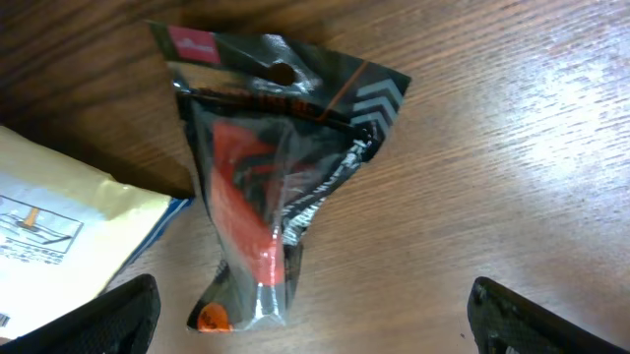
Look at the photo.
axial distance tip to the dark pouch at (276,168) = 34 mm
the dark pouch at (276,168) left/right of gripper = left
the dark pouch at (276,168) vert. offset from the tool axis, wrist cam = up by 26 mm
